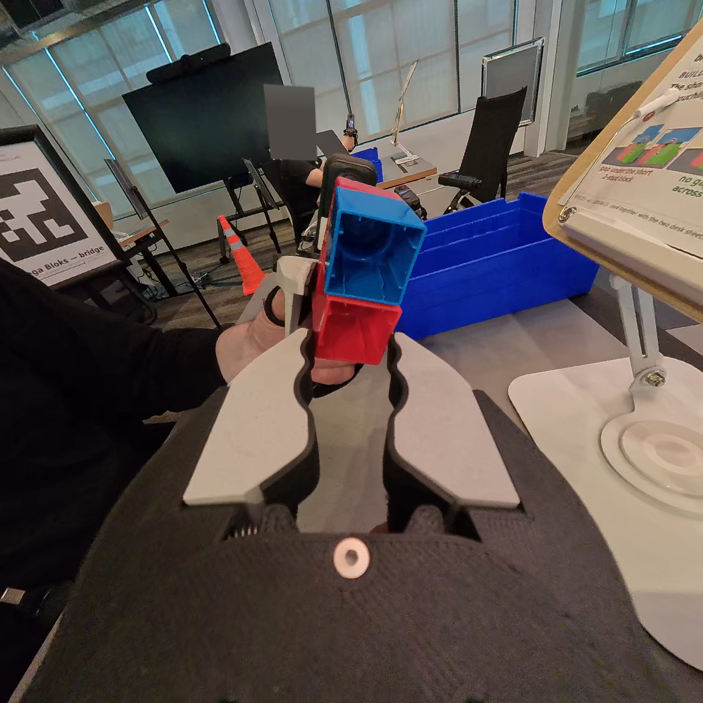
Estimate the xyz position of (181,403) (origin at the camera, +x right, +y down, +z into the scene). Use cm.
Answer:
(-22.6, 7.0, 39.4)

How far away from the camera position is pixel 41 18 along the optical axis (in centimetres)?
304.3

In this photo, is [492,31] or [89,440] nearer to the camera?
[89,440]

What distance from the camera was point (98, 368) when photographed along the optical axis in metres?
0.35

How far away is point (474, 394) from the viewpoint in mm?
91

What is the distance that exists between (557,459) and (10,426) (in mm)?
488

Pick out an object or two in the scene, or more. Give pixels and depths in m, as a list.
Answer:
- white stand [609,437]: 0.248 m
- red short block [354,331]: 0.127 m
- instruction board [628,171]: 0.200 m
- blue block [373,250]: 0.122 m

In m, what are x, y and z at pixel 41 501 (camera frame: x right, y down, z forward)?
(-0.286, 0.138, 0.271)

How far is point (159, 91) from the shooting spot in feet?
10.15

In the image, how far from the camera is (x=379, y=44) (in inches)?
152.24

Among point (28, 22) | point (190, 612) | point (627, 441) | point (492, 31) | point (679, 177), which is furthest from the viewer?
point (492, 31)

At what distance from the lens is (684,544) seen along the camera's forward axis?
7.46 inches

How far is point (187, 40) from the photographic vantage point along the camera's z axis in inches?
149.54

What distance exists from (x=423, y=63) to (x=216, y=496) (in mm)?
5631

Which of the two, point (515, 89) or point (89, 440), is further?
point (515, 89)

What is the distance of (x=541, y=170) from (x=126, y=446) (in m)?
4.89

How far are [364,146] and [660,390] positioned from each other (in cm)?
523.2

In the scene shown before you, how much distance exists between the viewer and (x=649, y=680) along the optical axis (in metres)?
0.04
